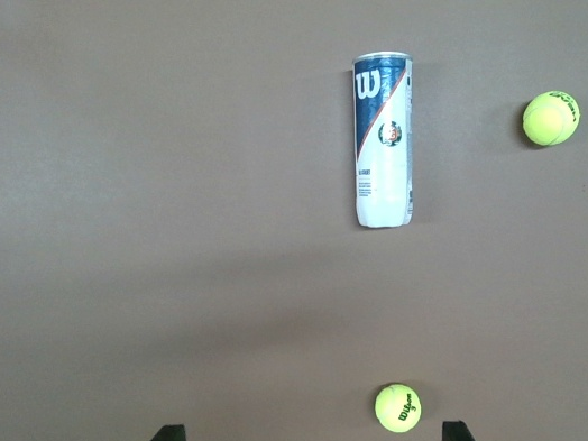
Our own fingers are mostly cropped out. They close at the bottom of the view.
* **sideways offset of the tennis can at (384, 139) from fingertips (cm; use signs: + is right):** 6.5
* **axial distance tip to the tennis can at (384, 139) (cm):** 39.8
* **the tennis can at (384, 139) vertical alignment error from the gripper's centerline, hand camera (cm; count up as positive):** 17.8
